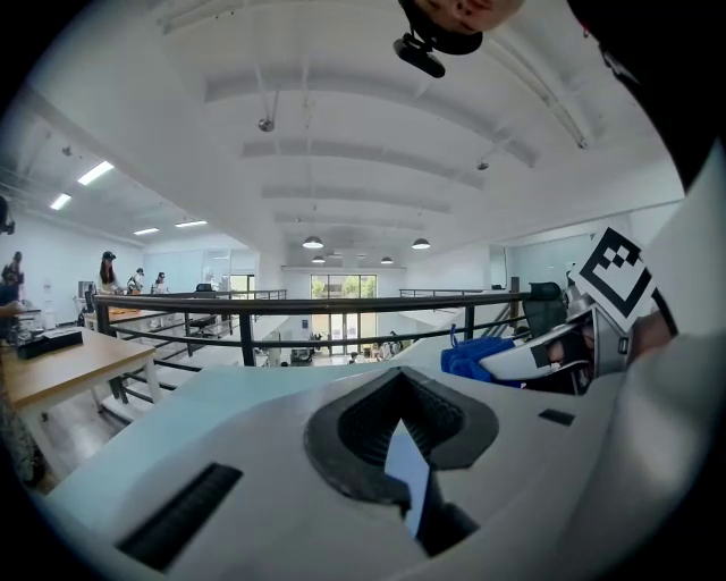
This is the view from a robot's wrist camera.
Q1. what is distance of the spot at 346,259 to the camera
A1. 22.3 ft

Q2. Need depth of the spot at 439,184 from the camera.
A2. 12.4 ft

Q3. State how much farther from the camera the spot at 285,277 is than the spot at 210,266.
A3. 7.3 ft

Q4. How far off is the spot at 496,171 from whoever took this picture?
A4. 9.5 ft

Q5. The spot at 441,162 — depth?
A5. 10.1 ft

